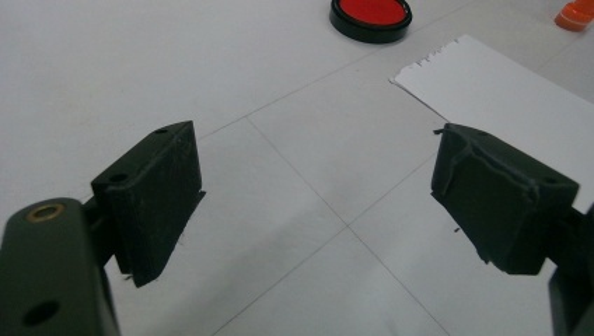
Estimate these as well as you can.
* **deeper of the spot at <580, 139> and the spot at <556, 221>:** spot at <580, 139>
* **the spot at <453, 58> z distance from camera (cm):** 24.5
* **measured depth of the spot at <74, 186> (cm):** 15.3
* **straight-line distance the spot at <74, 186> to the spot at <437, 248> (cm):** 18.6
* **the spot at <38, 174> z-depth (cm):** 15.5
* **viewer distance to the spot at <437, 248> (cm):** 15.2
